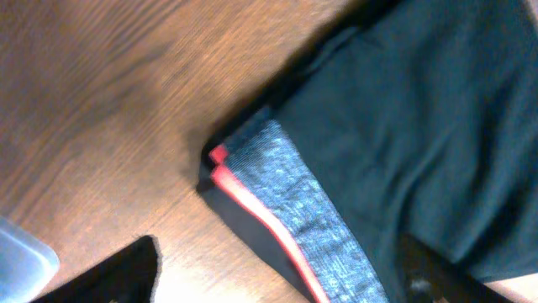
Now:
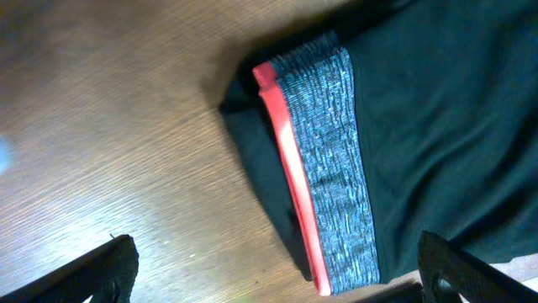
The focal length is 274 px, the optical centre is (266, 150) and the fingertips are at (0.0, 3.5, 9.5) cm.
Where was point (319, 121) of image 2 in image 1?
[275, 182]
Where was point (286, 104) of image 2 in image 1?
[237, 179]
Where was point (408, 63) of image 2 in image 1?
[340, 111]
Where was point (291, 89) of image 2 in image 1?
[236, 167]
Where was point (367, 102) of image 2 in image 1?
[313, 154]
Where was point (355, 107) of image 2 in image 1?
[305, 161]
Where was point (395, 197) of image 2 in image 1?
[380, 229]
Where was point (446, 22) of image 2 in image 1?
[360, 70]
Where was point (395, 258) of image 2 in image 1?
[404, 290]
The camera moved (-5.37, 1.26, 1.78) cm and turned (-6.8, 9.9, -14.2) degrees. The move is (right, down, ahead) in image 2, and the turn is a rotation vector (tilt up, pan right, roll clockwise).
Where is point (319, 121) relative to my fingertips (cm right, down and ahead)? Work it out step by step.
Match in image 1: (275, 182)
Lens distortion: small
Corrected for the turn = (275, 182) rotated by (6.8, -9.9, 14.2) degrees = (224, 145)
Parallax in x = 224 - 319 = -95 px
Pixels from centre = 224 - 266 = -42 px
Depth = (focal length * move right - pixels from centre * move ahead) / parallax = (274 * (-5.37) - (-42) * 1.78) / (-95) = (-1471.38 - (-74.76)) / (-95) = -1396.62 / (-95) = 14.7 cm
Right of the camera = (x - centre x) * depth / focal length = (319 - 266) * 14.7 / 274 = 2.8 cm
Down from the camera = (y - centre y) * depth / focal length = (121 - 150) * 14.7 / 274 = -1.6 cm
Offset = (right, down, depth) - fingertips = (2.8, -1.6, 14.7) - (0.0, 3.5, 9.5) = (2.8, -5.1, 5.2) cm
Is that point where the fingertips would close? no
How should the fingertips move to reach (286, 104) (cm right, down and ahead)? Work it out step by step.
Match in image 1: (237, 179)
Lens distortion: small
Corrected for the turn = (237, 179) rotated by (6.8, -9.9, 14.2) degrees = (186, 133)
Parallax in x = 186 - 286 = -100 px
Pixels from centre = 186 - 266 = -80 px
Depth = (focal length * move right - pixels from centre * move ahead) / parallax = (274 * (-5.37) - (-80) * 1.78) / (-100) = (-1471.38 - (-142.4)) / (-100) = -1328.98 / (-100) = 13.3 cm
Right of the camera = (x - centre x) * depth / focal length = (286 - 266) * 13.3 / 274 = 1.0 cm
Down from the camera = (y - centre y) * depth / focal length = (104 - 150) * 13.3 / 274 = -2.2 cm
Offset = (right, down, depth) - fingertips = (1.0, -2.2, 13.3) - (0.0, 3.5, 9.5) = (1.0, -5.7, 3.8) cm
Is that point where the fingertips would close? no
